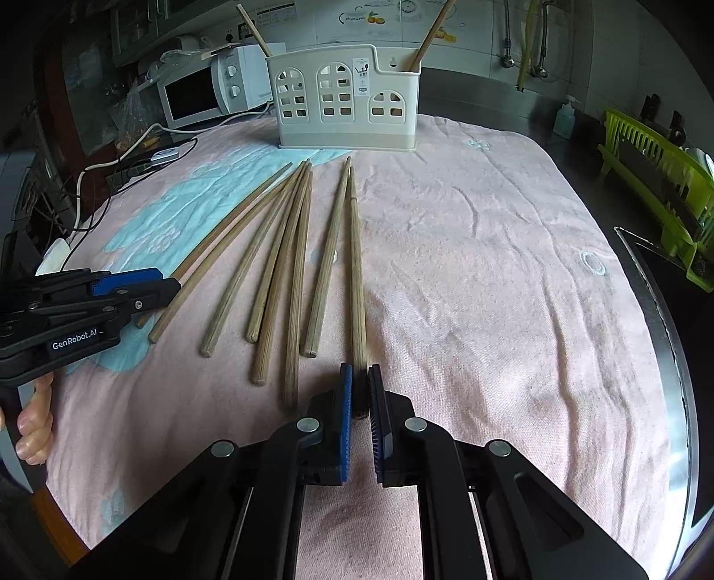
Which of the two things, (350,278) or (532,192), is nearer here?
(350,278)

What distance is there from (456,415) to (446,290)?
77 millimetres

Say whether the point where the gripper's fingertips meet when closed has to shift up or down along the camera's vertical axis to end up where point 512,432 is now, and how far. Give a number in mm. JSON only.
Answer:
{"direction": "down", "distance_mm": 24}

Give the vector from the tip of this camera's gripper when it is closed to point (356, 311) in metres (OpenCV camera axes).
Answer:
(-0.001, -0.032, 0.019)

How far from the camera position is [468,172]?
26.6 centimetres

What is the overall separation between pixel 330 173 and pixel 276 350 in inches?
8.11

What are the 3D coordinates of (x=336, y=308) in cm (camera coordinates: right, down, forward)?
(-1.1, 0.3, 15.6)

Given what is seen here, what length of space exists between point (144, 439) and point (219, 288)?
11.2 cm

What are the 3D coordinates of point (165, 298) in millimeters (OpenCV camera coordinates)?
(-131, -4, 156)

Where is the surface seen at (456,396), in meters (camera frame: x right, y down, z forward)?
(0.047, 0.044, 0.118)

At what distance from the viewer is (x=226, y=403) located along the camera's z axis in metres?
0.121

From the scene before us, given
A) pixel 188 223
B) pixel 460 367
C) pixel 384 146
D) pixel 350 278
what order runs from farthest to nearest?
pixel 384 146 → pixel 188 223 → pixel 350 278 → pixel 460 367

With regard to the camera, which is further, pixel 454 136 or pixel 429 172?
pixel 454 136

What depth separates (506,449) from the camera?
60 mm

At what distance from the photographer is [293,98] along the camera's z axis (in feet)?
0.909

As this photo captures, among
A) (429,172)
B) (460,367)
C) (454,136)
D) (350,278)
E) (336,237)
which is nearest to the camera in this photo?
(460,367)

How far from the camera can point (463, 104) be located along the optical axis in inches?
28.02

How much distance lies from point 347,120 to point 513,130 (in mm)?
524

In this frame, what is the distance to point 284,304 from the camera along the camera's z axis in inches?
6.24

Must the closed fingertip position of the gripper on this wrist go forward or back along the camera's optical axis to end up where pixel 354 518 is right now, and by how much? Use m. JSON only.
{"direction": "back", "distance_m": 0.043}

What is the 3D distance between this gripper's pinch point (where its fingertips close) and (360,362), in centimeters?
0.8

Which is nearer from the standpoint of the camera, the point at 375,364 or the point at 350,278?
the point at 375,364

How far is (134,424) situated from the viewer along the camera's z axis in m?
0.108

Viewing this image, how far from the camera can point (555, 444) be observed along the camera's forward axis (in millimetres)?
95

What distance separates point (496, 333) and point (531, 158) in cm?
36.8

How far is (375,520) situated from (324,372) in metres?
0.075

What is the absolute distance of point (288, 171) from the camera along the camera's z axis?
28.0 cm
